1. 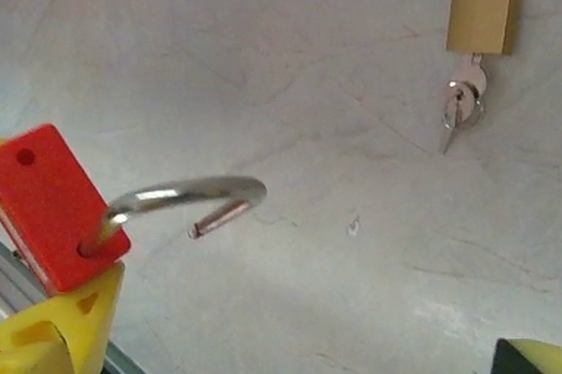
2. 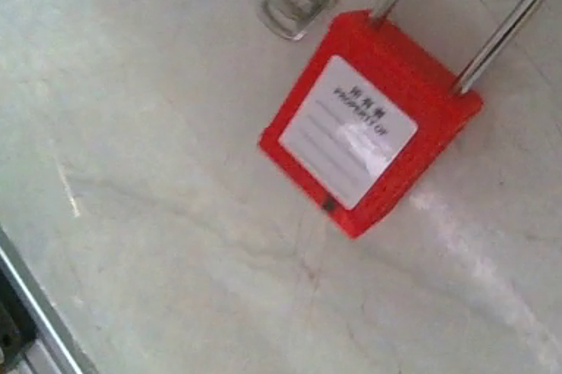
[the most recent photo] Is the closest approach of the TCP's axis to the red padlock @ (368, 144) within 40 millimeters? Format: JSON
{"value": true}

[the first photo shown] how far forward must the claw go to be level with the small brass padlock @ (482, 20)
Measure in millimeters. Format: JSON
{"value_mm": 143}

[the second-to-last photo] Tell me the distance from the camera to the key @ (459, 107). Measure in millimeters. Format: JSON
{"value_mm": 224}

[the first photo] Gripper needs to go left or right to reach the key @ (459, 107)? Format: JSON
{"value": "right"}

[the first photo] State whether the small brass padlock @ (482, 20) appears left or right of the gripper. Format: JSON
{"value": "right"}

